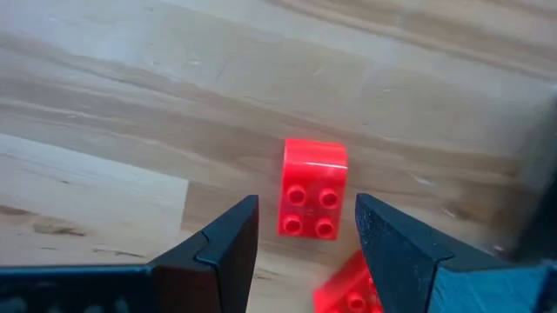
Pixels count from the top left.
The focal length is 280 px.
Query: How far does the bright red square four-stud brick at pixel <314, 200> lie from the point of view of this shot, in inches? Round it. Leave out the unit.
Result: 6
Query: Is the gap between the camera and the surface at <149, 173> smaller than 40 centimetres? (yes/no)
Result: Yes.
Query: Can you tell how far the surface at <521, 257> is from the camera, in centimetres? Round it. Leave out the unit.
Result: 17
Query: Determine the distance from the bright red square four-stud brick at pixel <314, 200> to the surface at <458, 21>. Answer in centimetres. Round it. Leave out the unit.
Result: 12
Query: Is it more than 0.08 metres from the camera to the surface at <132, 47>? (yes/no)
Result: Yes.
